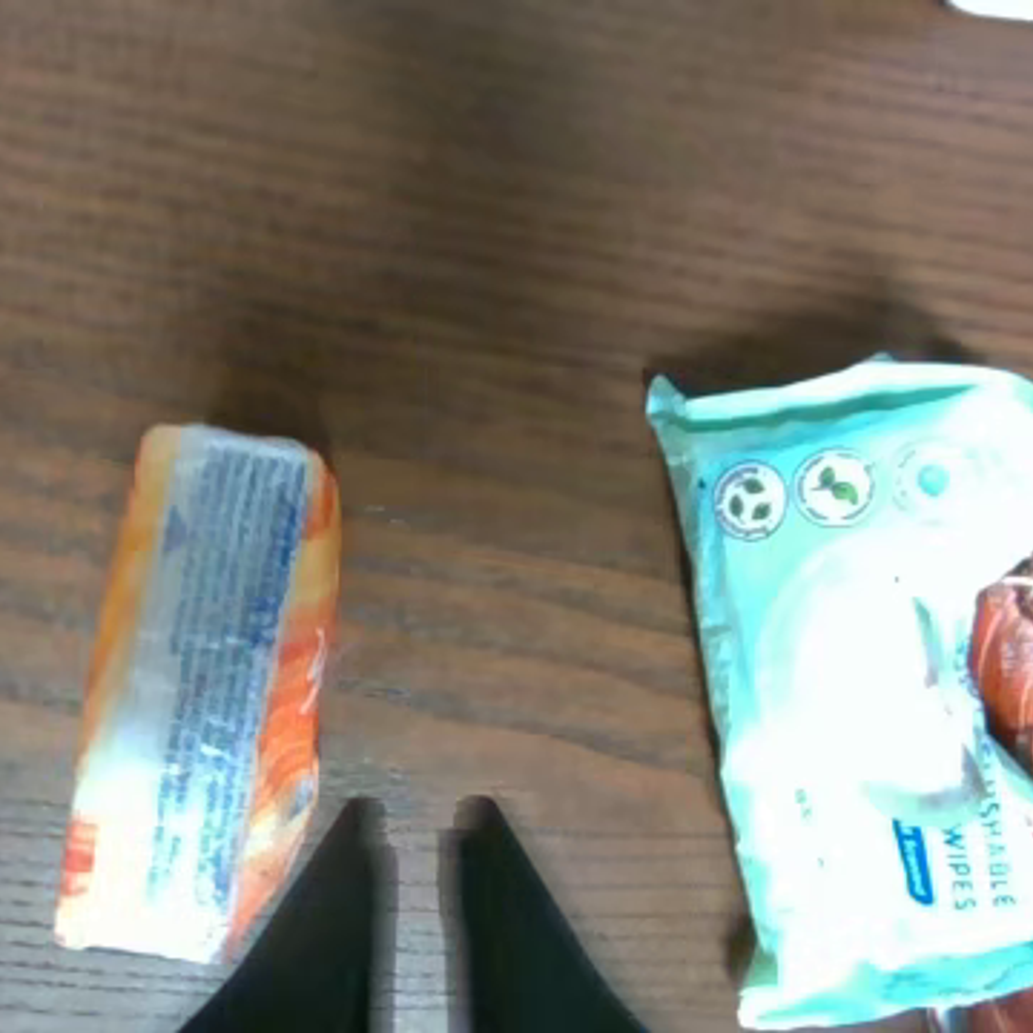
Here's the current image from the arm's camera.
nearest pick (the green packet at (873, 483), the orange-red packet at (216, 621)):
the orange-red packet
line length the green packet at (873, 483) to the orange-red packet at (216, 621):
4.3 inches
the orange-red packet at (216, 621)_width:
1.3 inches
length estimate for the orange-red packet at (216, 621):
2.8 inches
